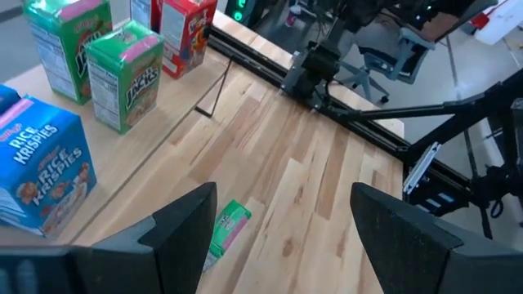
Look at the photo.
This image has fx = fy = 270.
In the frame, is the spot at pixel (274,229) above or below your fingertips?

below

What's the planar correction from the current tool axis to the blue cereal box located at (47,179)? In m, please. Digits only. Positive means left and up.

+0.181, -0.038

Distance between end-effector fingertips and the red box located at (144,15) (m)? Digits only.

0.390

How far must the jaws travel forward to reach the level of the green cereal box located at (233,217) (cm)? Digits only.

21.4

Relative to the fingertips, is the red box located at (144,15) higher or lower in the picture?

higher

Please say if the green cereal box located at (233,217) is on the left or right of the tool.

left

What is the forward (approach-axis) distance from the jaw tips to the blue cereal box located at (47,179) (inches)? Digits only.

3.5

